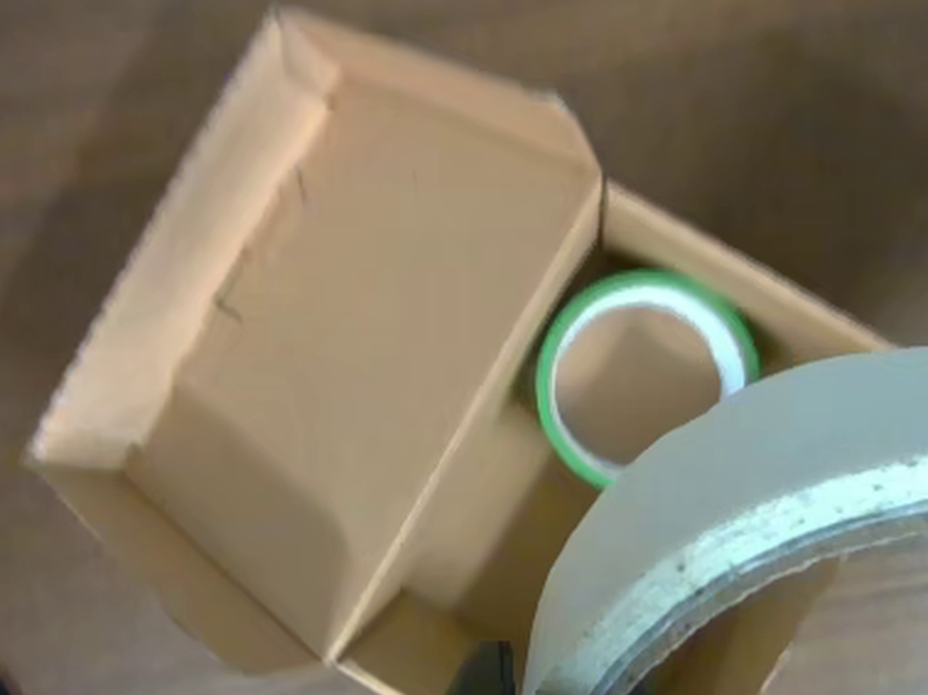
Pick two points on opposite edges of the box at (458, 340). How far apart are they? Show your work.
Actual size ~ 20.2 cm
Edge pixels: (223, 660), (592, 160)
Size in the image = sqrt((592 - 223)**2 + (660 - 160)**2) = 621 px
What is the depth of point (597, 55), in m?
0.369
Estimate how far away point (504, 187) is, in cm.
28.3
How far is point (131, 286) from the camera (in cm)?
29.7
